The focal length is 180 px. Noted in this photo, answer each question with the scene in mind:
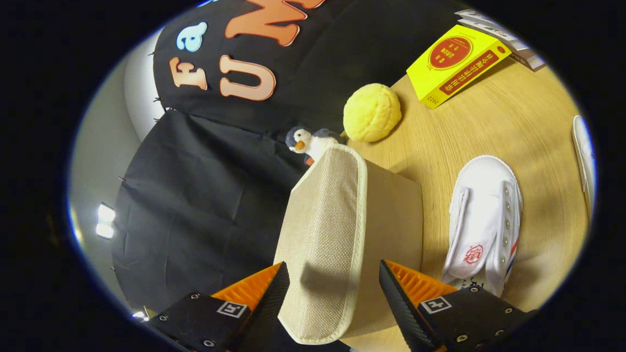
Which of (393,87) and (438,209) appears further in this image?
(393,87)

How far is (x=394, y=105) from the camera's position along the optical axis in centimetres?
33.5

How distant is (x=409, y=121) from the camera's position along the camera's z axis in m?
0.35

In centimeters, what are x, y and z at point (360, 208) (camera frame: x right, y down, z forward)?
(4.4, 3.5, 16.1)

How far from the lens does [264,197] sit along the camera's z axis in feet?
3.50

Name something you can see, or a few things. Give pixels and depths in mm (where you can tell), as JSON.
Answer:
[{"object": "toy penguin", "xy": [309, 142], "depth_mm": 595}, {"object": "yellow carton", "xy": [455, 62]}, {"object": "yellow ball", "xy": [371, 113], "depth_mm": 349}, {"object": "storage box", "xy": [391, 217], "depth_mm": 186}, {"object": "wooden table", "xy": [518, 133]}]

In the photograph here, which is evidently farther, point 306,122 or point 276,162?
point 276,162

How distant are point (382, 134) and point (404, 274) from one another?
0.36m

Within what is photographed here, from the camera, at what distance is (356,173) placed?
0.18 m

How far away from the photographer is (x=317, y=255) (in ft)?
0.45

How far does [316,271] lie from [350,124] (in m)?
0.36

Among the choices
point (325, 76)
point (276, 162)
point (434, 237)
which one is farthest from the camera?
point (276, 162)

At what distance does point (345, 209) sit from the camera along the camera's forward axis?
160 millimetres

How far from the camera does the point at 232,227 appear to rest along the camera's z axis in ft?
3.12

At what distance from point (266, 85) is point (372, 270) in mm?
857

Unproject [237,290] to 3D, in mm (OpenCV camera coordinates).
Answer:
(-52, 82, 86)

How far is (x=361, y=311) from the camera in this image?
0.12 metres

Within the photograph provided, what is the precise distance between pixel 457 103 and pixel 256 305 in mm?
403
